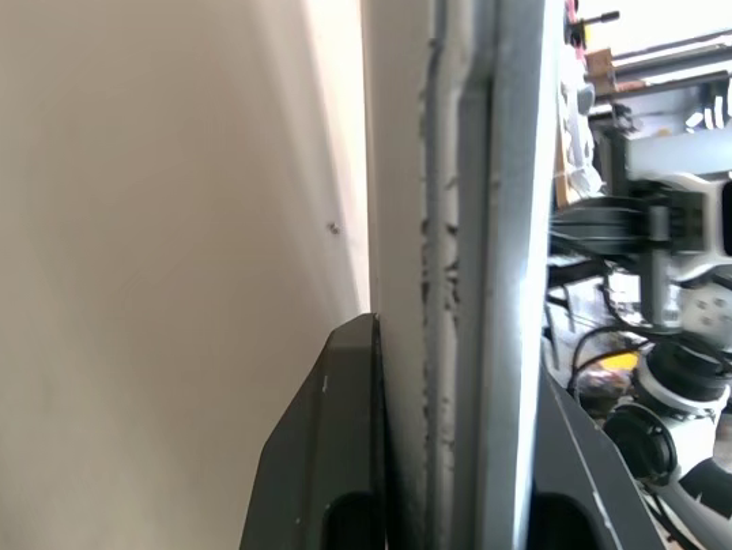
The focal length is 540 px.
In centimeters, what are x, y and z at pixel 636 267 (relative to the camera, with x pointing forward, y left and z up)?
(29.1, -14.8, 0.4)

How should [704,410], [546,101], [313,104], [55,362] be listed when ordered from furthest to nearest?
[704,410] → [313,104] → [55,362] → [546,101]

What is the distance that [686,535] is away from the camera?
411mm

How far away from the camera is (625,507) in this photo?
0.199 ft

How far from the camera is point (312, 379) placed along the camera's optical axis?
0.236 ft

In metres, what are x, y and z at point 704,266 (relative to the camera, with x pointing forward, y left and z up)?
(0.282, -0.180, 0.005)

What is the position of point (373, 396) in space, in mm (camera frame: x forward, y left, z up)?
(68, -1, -16)

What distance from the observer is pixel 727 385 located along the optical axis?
400 mm

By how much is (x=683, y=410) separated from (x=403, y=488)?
1.412ft

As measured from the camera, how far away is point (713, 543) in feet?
1.31

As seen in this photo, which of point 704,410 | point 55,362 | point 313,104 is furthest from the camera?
point 704,410

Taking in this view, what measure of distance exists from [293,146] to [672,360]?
0.34m

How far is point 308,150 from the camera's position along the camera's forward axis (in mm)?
232

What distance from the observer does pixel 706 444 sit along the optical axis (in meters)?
0.42

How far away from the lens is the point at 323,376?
0.236 ft

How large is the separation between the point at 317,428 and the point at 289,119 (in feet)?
0.58

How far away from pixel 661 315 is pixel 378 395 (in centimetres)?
27.0

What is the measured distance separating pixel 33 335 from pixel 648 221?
0.936 feet

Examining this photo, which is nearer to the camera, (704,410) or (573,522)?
(573,522)

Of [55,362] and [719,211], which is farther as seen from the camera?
[719,211]

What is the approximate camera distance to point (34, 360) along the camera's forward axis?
0.383 feet

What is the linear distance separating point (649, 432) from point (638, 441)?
0.01m
